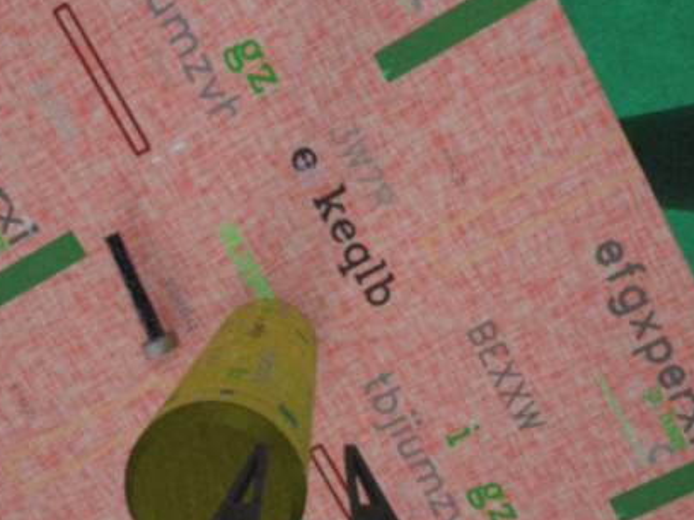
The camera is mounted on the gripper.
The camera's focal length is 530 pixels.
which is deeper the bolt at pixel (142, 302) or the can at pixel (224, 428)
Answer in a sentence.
In this photo, of the bolt at pixel (142, 302) and the can at pixel (224, 428), the more distant one is the bolt.

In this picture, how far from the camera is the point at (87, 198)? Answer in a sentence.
Looking through the camera, the point at (87, 198) is about 26.4 cm away.

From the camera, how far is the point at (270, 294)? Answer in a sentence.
The camera is separated from the point at (270, 294) by 27.5 cm.

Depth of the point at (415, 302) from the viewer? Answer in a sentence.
The distance from the camera to the point at (415, 302) comes out to 27.8 cm.

